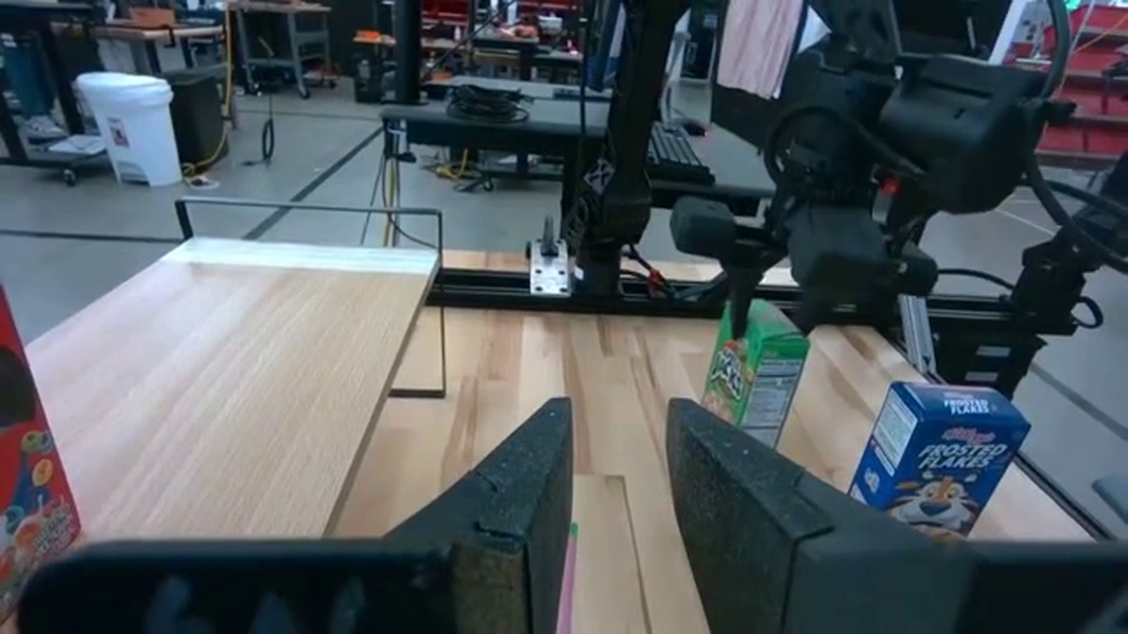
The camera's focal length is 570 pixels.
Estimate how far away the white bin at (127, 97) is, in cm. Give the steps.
Actual size ≈ 59.3 cm
Edges: (123, 74), (135, 181)
Apparent size = √((135 − 123)² + (181 − 74)²) = 108 px
Depth = focal length × actual size / apparent size = 570 × 59.3 / 108 = 313.0 cm
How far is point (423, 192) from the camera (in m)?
3.761
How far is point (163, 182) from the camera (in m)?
3.454
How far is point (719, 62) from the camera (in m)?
6.125
